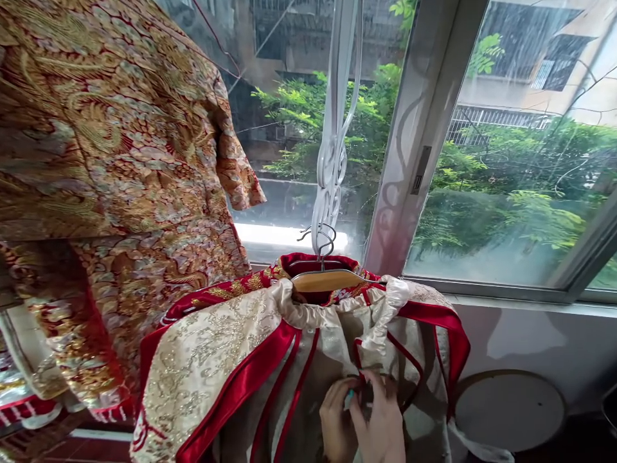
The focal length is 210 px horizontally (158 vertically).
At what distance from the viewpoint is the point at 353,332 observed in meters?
0.379

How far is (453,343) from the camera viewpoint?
0.331 meters

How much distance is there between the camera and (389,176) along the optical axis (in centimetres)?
59.4

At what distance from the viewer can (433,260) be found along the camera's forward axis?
2.325ft

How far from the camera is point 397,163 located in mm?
571

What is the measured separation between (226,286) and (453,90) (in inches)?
30.67

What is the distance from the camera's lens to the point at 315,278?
315mm

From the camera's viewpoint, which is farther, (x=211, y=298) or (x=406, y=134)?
(x=406, y=134)

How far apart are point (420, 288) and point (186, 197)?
50.5 cm

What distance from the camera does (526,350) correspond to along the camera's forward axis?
30.47 inches

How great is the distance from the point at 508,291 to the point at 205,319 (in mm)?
1055

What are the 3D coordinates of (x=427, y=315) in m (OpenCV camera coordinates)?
(0.195, 0.185, 0.309)

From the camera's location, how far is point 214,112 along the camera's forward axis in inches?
19.56

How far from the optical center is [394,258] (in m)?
0.715

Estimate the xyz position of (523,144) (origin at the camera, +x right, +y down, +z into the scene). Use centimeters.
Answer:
(228.9, -124.7, 174.2)

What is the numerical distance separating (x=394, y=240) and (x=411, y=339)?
0.442 m

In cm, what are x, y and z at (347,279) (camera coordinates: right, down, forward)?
(6.2, 10.0, 32.1)

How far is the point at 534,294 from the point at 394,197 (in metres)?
0.835

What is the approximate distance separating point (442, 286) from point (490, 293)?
0.182 metres
